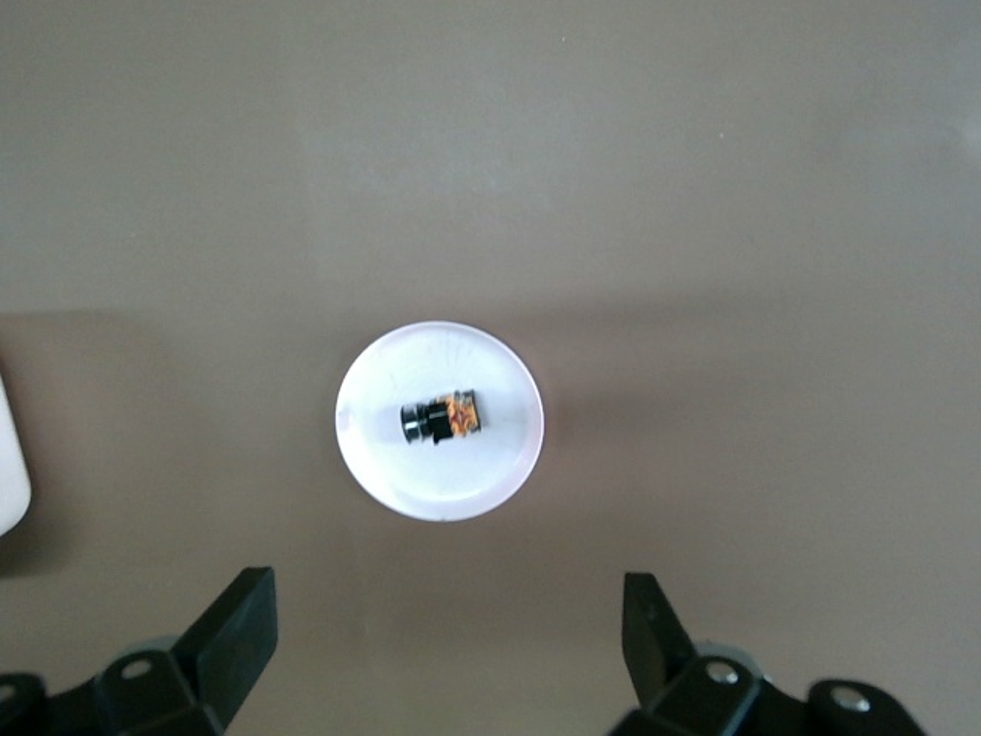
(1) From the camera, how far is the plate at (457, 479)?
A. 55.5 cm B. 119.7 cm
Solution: A
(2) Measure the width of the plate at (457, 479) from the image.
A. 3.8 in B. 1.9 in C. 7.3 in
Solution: C
